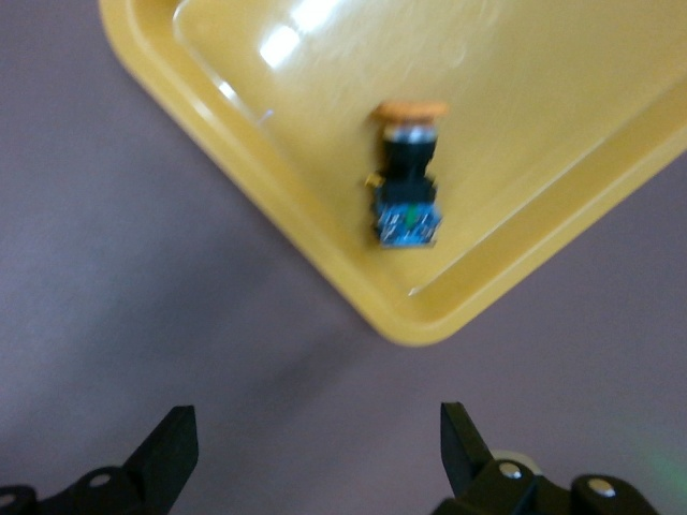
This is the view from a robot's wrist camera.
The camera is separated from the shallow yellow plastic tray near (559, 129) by 0.26 m.
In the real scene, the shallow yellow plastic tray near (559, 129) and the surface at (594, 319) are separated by 0.15 m, point to point.
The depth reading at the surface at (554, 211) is 0.26 m.
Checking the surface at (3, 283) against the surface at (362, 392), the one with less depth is the surface at (3, 283).
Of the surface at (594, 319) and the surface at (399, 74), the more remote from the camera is the surface at (594, 319).
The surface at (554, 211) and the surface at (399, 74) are 0.13 m apart.
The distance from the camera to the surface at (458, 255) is 0.28 m.
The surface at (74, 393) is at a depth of 0.27 m.
